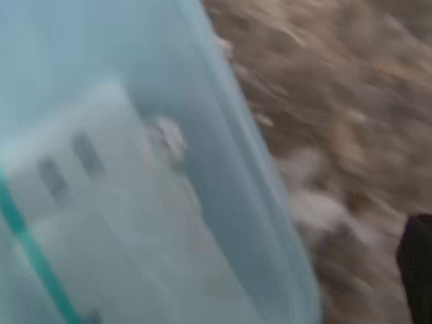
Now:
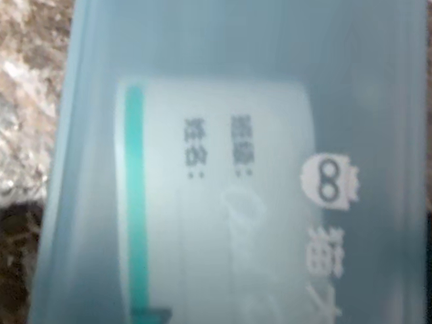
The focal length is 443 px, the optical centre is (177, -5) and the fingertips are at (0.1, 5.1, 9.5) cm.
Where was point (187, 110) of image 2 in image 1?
[36, 156]
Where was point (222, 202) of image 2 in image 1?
[93, 208]
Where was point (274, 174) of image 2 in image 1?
[121, 163]
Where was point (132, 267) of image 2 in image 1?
[55, 299]
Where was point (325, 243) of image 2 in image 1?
[182, 189]
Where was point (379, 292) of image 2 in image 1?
[238, 199]
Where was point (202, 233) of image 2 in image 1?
[90, 240]
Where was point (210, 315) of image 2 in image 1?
[125, 295]
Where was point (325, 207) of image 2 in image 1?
[169, 164]
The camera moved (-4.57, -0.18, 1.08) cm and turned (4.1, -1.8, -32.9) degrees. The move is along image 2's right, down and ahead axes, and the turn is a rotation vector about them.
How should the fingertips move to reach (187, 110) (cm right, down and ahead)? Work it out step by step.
Same point in image 1: (36, 156)
Lens distortion: small
Corrected for the turn = (36, 156) rotated by (-4.1, 1.8, 32.9) degrees = (-26, 88)
Disparity in x = -26 - 187 = -213 px
Pixels from centre = -26 - 177 = -203 px
Depth = (focal length * move right - pixels from centre * move ahead) / disparity = (443 * (-4.57) - (-203) * 1.08) / (-213) = (-2024.51 - (-219.24)) / (-213) = -1805.27 / (-213) = 8.5 cm
Right of the camera ~ 0.2 cm
Down from the camera ~ 2.0 cm
Offset = (right, down, depth) - fingertips = (0.2, 2.0, 8.5) - (0.1, 5.1, 9.5) = (0.1, -3.1, -1.0) cm
Is that point where the fingertips would close? no
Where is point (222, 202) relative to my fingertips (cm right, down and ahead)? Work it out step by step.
Same point in image 1: (93, 208)
Lens distortion: small
Corrected for the turn = (93, 208) rotated by (-4.1, 1.8, 32.9) degrees = (-9, 165)
Disparity in x = -9 - 222 = -231 px
Pixels from centre = -9 - 177 = -186 px
Depth = (focal length * move right - pixels from centre * move ahead) / disparity = (443 * (-4.57) - (-186) * 1.08) / (-231) = (-2024.51 - (-200.88)) / (-231) = -1823.63 / (-231) = 7.9 cm
Right of the camera ~ 0.8 cm
Down from the camera ~ 3.4 cm
Offset = (right, down, depth) - fingertips = (0.8, 3.4, 7.9) - (0.1, 5.1, 9.5) = (0.7, -1.7, -1.6) cm
Is that point where the fingertips would close? no
